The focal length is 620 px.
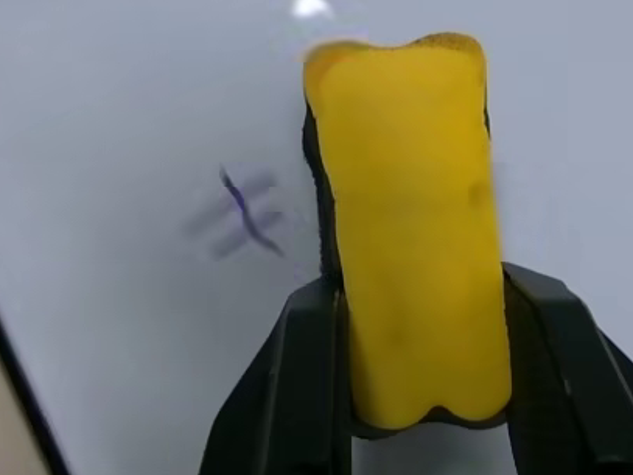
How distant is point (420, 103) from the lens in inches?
3.57

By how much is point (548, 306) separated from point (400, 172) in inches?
1.10

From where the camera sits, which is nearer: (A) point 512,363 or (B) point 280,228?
(A) point 512,363

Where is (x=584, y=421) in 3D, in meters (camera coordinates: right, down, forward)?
(0.029, 0.020, 0.063)

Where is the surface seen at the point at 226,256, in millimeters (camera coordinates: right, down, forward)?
(-20, 4, 143)

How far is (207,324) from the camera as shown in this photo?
5.55 inches

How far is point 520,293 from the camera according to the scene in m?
0.085

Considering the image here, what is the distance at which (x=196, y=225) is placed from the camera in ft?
0.479

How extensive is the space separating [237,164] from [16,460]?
0.269 feet

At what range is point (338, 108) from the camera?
0.307 ft

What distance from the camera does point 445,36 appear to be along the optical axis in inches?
3.93

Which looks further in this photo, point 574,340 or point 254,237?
point 254,237

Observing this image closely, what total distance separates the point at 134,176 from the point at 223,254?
1.19 inches

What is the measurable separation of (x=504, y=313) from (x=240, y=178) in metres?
0.076

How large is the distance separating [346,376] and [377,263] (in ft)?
0.054

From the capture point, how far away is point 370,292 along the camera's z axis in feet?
0.290

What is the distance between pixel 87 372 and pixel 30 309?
21 mm

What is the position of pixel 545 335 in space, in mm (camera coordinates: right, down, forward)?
(29, 12, 75)

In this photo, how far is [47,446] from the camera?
14.0 centimetres

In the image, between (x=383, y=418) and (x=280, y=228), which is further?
(x=280, y=228)

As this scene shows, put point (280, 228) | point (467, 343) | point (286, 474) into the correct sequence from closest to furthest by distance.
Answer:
point (286, 474) → point (467, 343) → point (280, 228)

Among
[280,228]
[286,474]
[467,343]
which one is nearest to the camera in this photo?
[286,474]

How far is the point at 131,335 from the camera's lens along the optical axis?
14.4 cm
